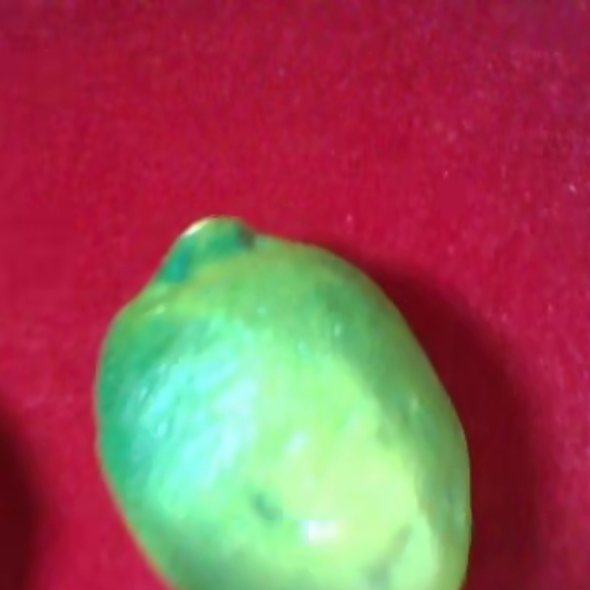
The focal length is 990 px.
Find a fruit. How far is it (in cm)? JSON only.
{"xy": [283, 444], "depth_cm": 15.5}
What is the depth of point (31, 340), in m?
0.219
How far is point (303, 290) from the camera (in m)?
0.163
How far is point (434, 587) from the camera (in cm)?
16.3
